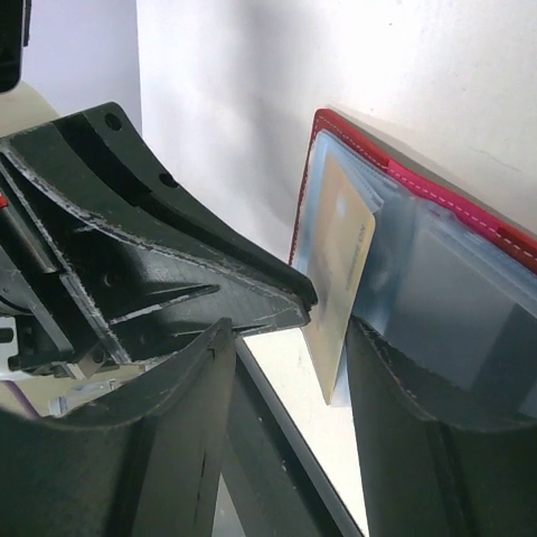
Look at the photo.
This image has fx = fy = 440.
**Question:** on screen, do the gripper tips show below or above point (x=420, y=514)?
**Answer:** The gripper tips appear above point (x=420, y=514) in the shot.

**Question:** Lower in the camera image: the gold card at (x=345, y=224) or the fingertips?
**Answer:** The fingertips are lower in the camera image.

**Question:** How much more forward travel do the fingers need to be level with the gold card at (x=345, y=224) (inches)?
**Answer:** Around 1.5 inches to go.

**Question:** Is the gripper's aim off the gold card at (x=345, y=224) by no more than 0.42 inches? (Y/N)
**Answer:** N

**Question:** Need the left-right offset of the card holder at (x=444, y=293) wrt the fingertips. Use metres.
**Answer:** Probably 0.046 metres to the right.

